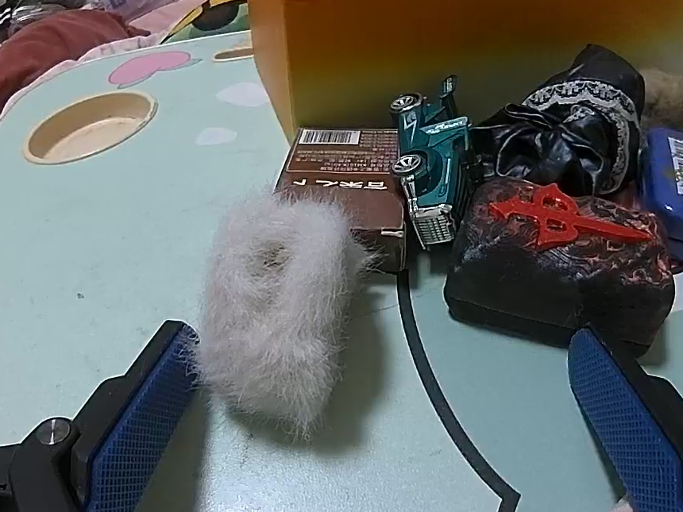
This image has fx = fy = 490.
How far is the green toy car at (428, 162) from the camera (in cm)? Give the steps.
Physical size ≈ 2.3 cm
Opposite edges: (393, 164), (468, 161)
Size in pixels = √((468 - 393)² + (164 - 161)²) = 75 px
Distance from the camera = focal length × physical size / size in pixels = 490 × 2.3 / 75 = 15.0 cm
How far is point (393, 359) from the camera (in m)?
0.12
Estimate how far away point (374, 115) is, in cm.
19.5
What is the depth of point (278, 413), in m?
0.10
